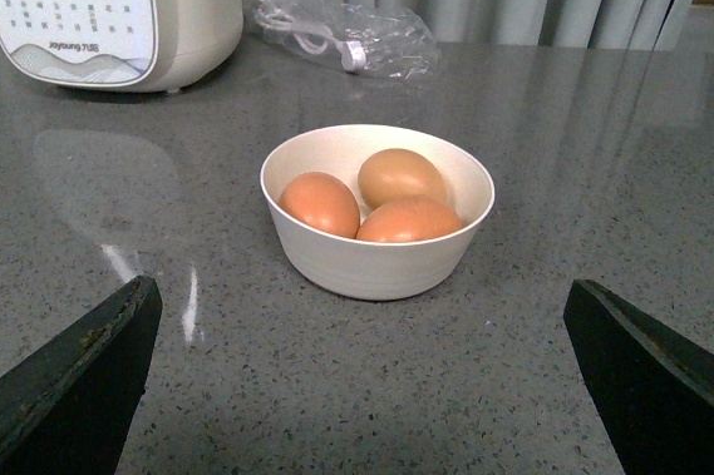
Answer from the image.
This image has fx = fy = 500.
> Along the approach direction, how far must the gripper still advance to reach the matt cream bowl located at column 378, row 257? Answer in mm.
95 mm
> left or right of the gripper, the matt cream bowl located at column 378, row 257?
Right
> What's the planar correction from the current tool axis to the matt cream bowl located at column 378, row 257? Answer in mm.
Right by 20 mm; down by 68 mm
